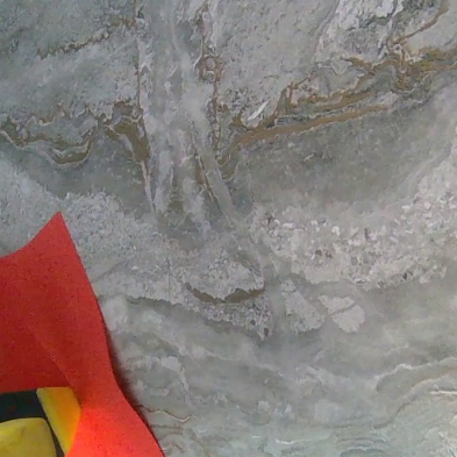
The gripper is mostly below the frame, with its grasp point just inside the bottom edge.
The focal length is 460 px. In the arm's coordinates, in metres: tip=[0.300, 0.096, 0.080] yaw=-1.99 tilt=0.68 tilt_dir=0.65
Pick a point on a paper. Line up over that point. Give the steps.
Paper: pixel (27, 314)
Going straight down, the gripper lands at: (392, 352)
Error right in the image: about -0.222 m
Error up in the image: about -0.013 m (as if seen from straight overhead; perspective puts the point's pixel above the landing spot)
Image right, in the arm's axes = (cos(yaw), sin(yaw)) = (cos(-1.99), sin(-1.99)) = (-0.407, -0.913)
Image up, in the arm's axes = (-sin(yaw), cos(yaw)) = (0.913, -0.407)
Move = error right * image right + error up * image up = -0.222 * (-0.407, -0.913) + (-0.013) * (0.913, -0.407) = (0.078, 0.208) m
New position = tip + move = (0.300, 0.096) + (0.078, 0.208) = (0.378, 0.304) m
Length of the move = sqrt(0.078^2 + 0.208^2) = 0.222 m
Lined up before moving (within 0.02 m)? 0.222 >= 0.02, so no
